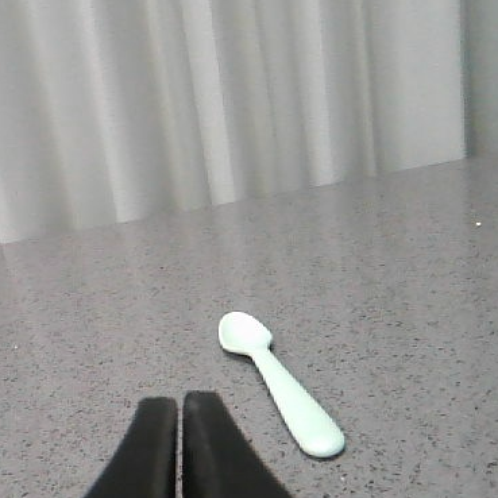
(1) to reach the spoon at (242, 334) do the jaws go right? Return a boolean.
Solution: true
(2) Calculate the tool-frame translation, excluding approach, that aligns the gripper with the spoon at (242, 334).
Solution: To line the gripper up with the spoon at (242, 334) in its own frame, it should move 4.9 centimeters right and 12.7 centimeters down.
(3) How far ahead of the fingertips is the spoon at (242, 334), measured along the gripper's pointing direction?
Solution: Counting only the direction the gripper points, the spoon at (242, 334) is ahead of the jaw tips by 29.2 centimeters.
